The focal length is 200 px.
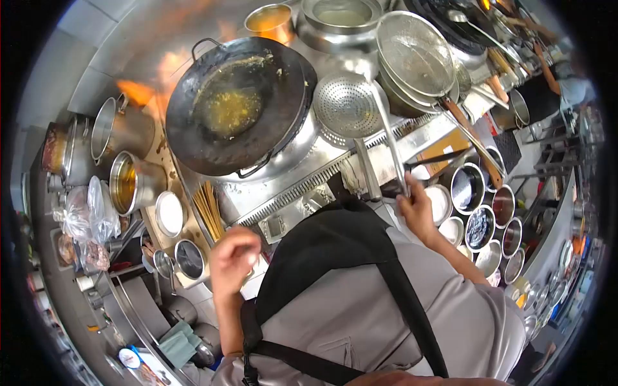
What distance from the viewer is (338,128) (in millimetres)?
593

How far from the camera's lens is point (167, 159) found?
25.68 inches

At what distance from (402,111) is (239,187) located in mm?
631

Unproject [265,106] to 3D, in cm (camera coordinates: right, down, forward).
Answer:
(-12.9, -26.3, 54.4)

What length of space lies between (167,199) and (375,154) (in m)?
0.725

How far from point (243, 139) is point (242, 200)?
23.5 cm

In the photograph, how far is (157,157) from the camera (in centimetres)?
67.7

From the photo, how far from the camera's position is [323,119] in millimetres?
576

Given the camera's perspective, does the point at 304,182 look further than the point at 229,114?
Yes

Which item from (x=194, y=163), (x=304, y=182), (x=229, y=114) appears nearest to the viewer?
(x=194, y=163)

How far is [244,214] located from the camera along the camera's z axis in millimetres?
681

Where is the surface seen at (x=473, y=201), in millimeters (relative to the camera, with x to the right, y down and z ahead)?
(576, 29, 506)

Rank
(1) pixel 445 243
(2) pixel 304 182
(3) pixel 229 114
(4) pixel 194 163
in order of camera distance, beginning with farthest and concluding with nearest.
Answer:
1. (2) pixel 304 182
2. (3) pixel 229 114
3. (4) pixel 194 163
4. (1) pixel 445 243

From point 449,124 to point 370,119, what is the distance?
325 mm

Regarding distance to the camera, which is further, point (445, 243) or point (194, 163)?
point (194, 163)

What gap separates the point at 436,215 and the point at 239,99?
2.354 feet

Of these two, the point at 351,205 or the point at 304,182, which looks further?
the point at 304,182

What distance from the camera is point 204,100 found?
0.545m

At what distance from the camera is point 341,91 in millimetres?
593

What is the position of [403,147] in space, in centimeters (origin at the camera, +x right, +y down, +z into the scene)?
(30.7, -14.7, 57.4)

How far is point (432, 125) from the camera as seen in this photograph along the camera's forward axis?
57.2 centimetres

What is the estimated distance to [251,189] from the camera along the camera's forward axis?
0.681 meters

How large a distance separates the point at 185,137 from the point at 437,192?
0.779 metres
